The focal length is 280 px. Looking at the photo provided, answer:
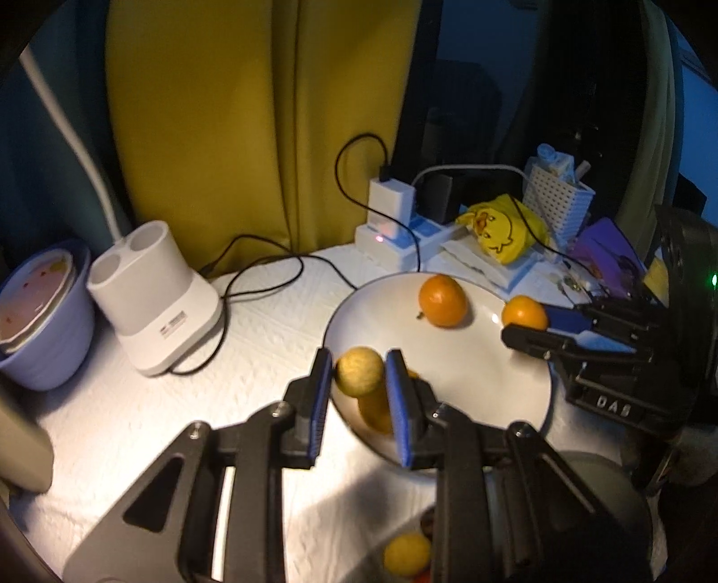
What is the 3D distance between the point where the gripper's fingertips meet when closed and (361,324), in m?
0.083

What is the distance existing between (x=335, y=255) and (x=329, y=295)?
65mm

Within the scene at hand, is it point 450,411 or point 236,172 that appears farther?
point 236,172

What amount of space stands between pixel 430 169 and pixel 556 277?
0.733ft

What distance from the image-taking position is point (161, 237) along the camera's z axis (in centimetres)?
17.7

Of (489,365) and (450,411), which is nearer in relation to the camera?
(450,411)

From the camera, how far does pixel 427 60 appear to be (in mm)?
251

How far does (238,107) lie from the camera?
158 millimetres

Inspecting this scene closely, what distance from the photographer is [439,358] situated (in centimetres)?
20.5

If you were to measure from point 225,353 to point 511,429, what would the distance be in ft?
0.658

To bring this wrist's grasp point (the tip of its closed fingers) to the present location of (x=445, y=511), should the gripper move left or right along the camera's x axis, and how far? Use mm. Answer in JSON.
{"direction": "right", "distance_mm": 18}

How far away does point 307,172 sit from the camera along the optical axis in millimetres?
240

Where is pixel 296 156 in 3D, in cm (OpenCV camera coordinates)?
(-5.5, -12.3, 22.7)

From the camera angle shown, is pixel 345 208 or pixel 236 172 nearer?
pixel 236 172

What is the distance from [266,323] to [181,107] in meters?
0.193

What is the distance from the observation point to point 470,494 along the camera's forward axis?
0.042 meters

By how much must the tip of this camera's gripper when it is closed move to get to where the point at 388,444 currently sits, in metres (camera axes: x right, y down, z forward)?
(0.019, 0.055, 0.010)

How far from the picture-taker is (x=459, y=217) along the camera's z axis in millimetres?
296

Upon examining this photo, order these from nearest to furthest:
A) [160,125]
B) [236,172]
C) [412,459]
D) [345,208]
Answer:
[412,459]
[160,125]
[236,172]
[345,208]

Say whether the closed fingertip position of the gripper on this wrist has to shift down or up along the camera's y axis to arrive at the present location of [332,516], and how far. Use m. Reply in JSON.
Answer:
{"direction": "down", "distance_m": 0.096}

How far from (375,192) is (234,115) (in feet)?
0.534

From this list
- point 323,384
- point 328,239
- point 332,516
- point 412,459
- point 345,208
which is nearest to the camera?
point 412,459

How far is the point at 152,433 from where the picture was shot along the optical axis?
133mm

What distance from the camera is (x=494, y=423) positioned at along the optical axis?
16.3 cm

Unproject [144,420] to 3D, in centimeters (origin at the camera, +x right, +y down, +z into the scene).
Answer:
(-15.4, 9.5, 13.8)

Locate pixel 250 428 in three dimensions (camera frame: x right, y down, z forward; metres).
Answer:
(-0.030, 0.038, 0.065)

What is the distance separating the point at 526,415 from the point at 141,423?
279 mm
